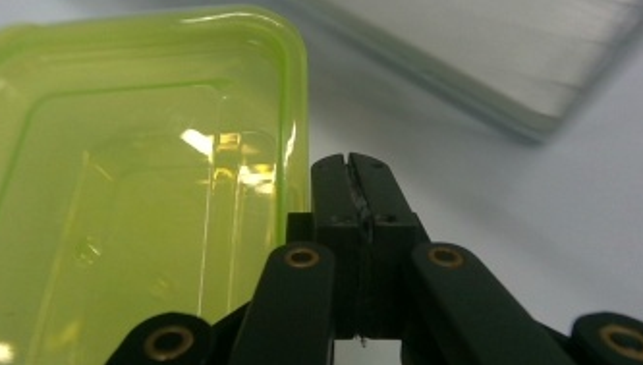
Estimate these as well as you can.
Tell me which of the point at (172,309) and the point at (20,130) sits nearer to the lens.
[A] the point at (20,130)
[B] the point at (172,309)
B
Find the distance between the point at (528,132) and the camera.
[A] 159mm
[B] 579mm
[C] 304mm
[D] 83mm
A
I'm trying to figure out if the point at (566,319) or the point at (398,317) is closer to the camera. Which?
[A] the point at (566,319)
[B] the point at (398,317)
B
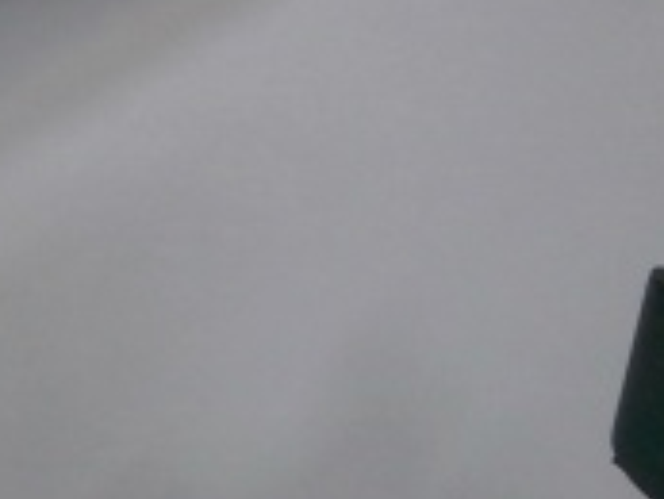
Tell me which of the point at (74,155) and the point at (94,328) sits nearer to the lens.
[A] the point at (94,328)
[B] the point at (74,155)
A
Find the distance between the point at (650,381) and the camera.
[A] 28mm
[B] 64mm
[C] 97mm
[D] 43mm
C
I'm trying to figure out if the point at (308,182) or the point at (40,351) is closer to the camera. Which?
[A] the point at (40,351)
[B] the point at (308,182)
A
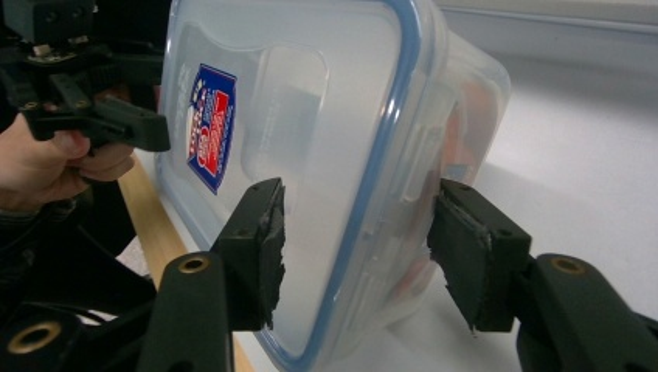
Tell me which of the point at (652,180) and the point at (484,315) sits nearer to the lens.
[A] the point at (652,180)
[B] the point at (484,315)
B
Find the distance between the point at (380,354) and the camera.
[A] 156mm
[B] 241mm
A
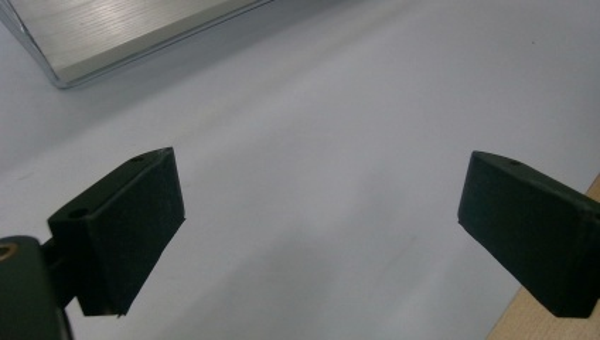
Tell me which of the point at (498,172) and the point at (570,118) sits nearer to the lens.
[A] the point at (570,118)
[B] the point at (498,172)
B
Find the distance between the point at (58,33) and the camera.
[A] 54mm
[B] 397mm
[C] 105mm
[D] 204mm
D
